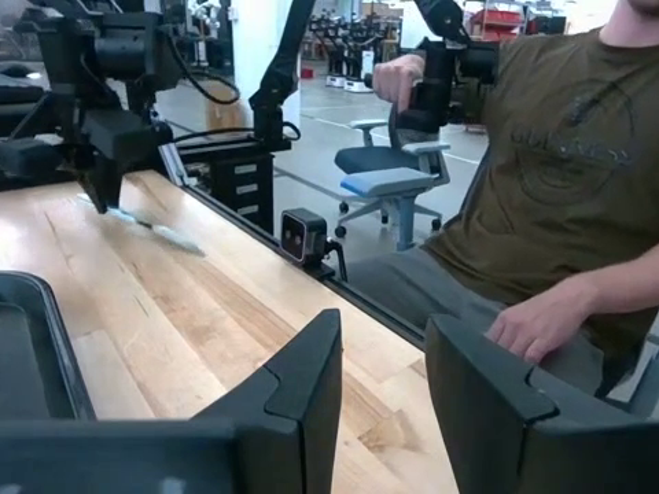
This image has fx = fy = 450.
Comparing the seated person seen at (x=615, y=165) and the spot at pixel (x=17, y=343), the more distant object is the seated person seen at (x=615, y=165).
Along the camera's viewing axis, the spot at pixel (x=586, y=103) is 0.530 m out.
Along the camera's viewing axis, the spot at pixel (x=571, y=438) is 0.048 m out.
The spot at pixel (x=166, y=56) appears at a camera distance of 0.468 m.
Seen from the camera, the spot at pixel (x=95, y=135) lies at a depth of 0.474 m.
